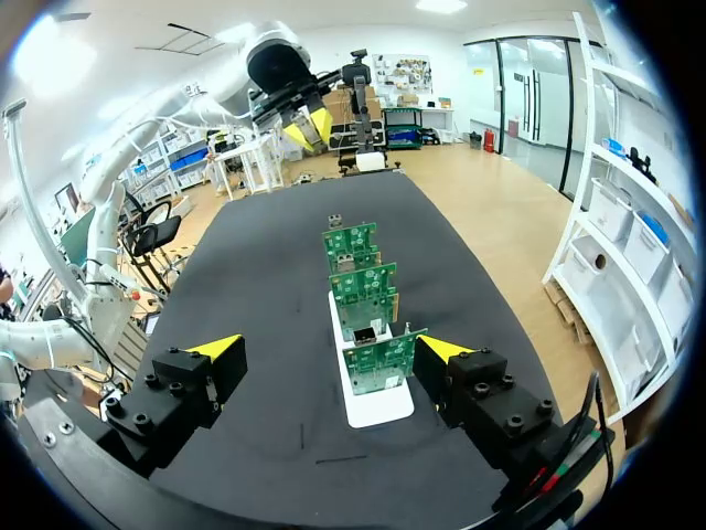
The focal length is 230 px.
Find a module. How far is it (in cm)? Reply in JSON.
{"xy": [366, 297], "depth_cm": 23.8}
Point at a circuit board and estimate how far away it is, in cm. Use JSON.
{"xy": [351, 251], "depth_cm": 28.8}
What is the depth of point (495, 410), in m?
0.044
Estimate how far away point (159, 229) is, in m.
1.434
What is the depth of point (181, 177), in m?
3.625
